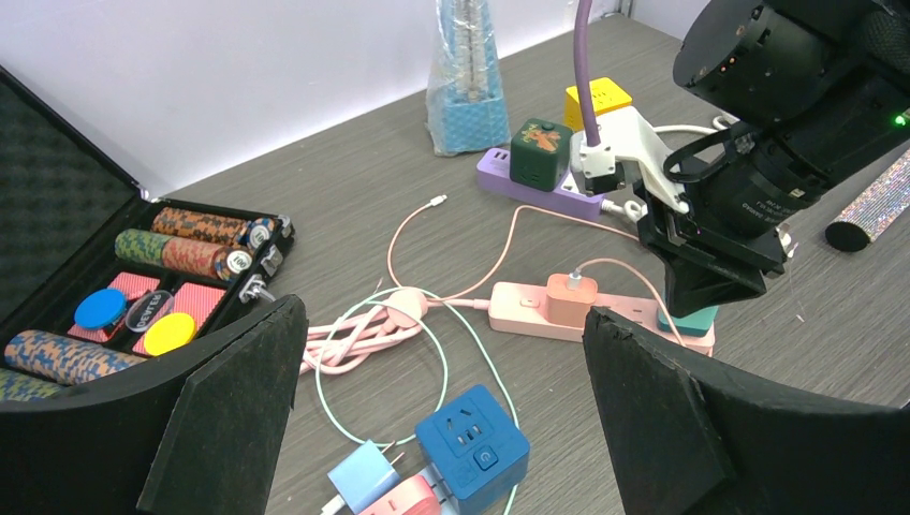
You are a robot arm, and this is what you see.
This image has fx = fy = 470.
How far is the pink power strip from the closed-fingertip point along each camera axis (x right, y down, z forward)? Report x, y, z in m, measured from the fingertips.
Answer: 0.063, 0.021, 0.303
Determine where the plug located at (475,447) lies with respect to the gripper's fingertips, reporting x, y, z in m with camera axes x right, y down, z forward.
Answer: 0.017, 0.107, 0.157
